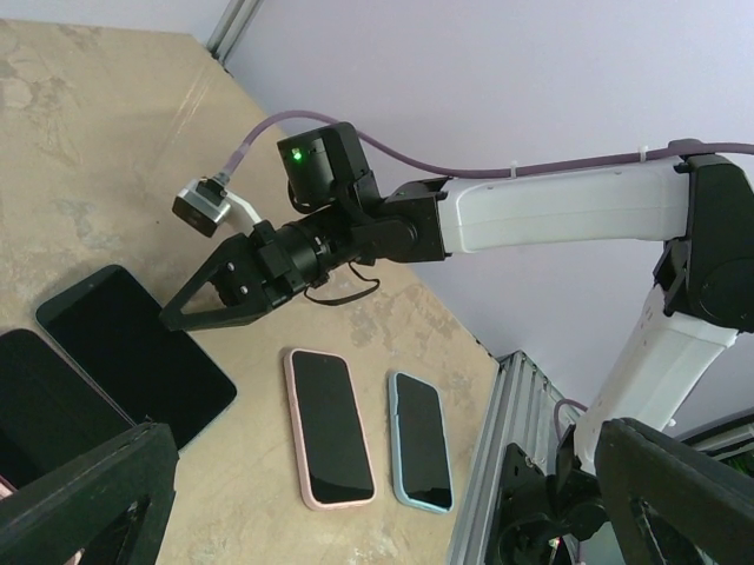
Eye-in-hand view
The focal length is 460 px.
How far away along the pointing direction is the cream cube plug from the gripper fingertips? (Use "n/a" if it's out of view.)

n/a

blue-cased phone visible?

yes

